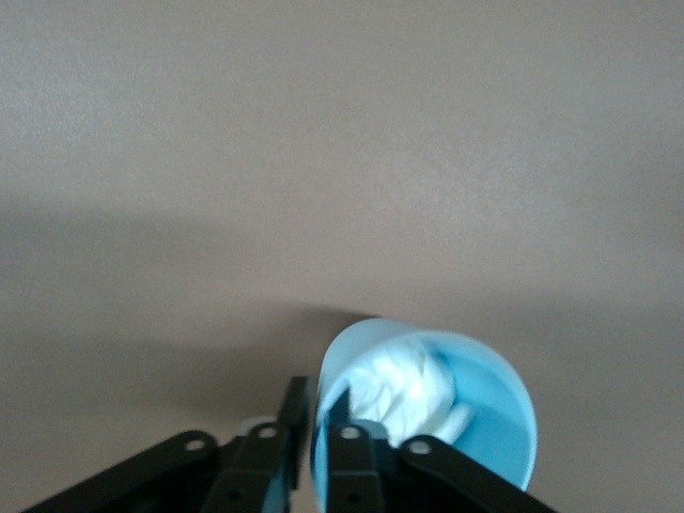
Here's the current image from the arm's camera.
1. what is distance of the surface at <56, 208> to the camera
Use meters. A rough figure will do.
0.19 m.
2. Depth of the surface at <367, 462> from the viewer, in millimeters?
103 mm.
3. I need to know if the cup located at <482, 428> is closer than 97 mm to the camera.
No.
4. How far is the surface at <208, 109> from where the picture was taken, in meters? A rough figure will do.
0.19 m.
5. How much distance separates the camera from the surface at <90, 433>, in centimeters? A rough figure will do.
20 cm.
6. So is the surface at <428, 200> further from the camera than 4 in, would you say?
Yes.
